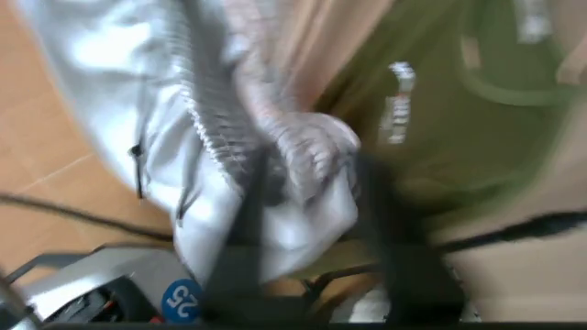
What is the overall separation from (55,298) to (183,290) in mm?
263

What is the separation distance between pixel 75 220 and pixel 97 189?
111mm

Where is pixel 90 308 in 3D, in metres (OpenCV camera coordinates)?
(-0.448, 0.321, 0.659)

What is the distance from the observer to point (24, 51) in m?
1.060

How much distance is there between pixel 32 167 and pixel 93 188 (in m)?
0.190

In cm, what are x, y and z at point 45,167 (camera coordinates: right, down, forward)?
(-78.5, 0.7, 94.3)

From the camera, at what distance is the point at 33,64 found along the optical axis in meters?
1.052

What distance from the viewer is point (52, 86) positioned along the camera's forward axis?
1.045 meters

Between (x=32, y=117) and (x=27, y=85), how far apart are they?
0.129 metres

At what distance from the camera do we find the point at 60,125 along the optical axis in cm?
100.3

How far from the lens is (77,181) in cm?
95.4

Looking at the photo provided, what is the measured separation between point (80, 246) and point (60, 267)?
251mm

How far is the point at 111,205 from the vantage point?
95.5 cm

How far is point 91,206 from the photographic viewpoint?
93.9 centimetres

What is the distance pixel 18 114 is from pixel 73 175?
285 mm

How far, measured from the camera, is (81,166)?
3.191 ft

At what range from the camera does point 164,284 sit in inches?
28.05

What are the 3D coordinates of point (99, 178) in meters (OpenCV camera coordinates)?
(-0.631, 0.044, 0.975)
